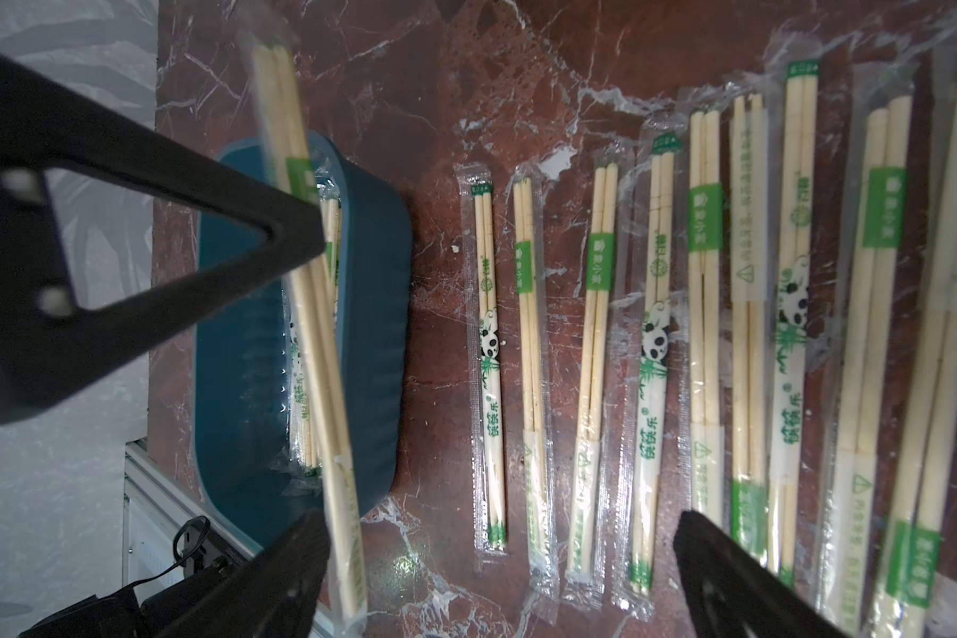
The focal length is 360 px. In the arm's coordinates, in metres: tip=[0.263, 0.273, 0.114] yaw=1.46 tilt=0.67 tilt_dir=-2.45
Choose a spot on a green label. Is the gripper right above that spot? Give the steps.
Green label: pixel (888, 180)
Spot straight below the gripper: (600, 425)
Offset right in the image ≈ 0.102 m
Offset up in the image ≈ 0.098 m
Image right, in the arm's axes = (cos(yaw), sin(yaw)) = (cos(1.46), sin(1.46)) = (0.111, 0.994)
Image up, in the arm's axes = (-sin(yaw), cos(yaw)) = (-0.994, 0.111)
Move = offset right * image right + offset up * image up = 0.102 * (0.111, 0.994) + 0.098 * (-0.994, 0.111) = (-0.086, 0.112) m
New position = tip + move = (0.263, 0.273) + (-0.086, 0.112) = (0.177, 0.385) m
Length of the move = sqrt((-0.086)^2 + 0.112^2) = 0.141 m
Lined up (within 0.02 m)? 0.141 >= 0.02, so no
